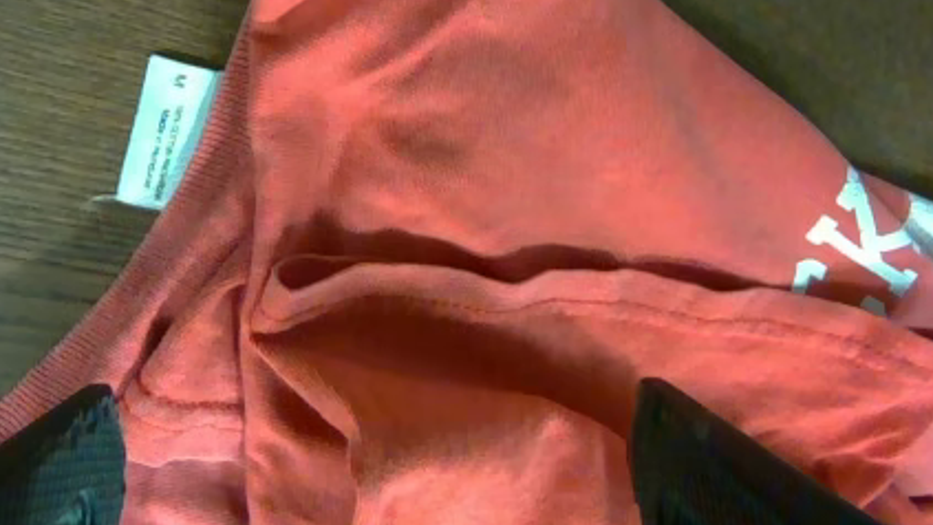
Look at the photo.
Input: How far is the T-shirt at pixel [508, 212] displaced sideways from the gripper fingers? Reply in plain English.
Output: The horizontal offset in the image from the tool tip to the T-shirt is 1.2 inches right.
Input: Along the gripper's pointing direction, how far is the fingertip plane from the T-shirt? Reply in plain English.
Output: Looking down the gripper's axis, the fingertips are behind the T-shirt by 2.9 inches.
